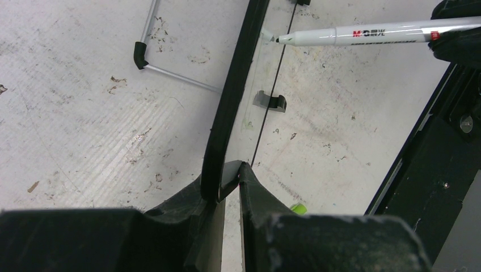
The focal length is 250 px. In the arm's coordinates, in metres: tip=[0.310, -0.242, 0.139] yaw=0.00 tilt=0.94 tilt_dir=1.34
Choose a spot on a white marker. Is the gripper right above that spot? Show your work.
White marker: at (423, 31)
Going straight down, the gripper lands at: (200, 155)
Gap right in the image ≈ 0.081 m
Gap up in the image ≈ 0.071 m
Image right, in the arm's axes = (cos(yaw), sin(yaw)) = (cos(0.00), sin(0.00)) = (1.000, 0.000)
Image up, in the arm's axes = (-sin(yaw), cos(yaw)) = (0.000, 1.000)
Move = gap right × image right + gap up × image up = 0.081 × (1.000, 0.000) + 0.071 × (0.000, 1.000) = (0.081, 0.071) m
Target = tip + move = (0.310, -0.242) + (0.081, 0.071) = (0.391, -0.171) m
Distance to move = √(0.081² + 0.071²) = 0.108 m
Lined up (within 0.02 m)? 0.108 ≥ 0.02, so no
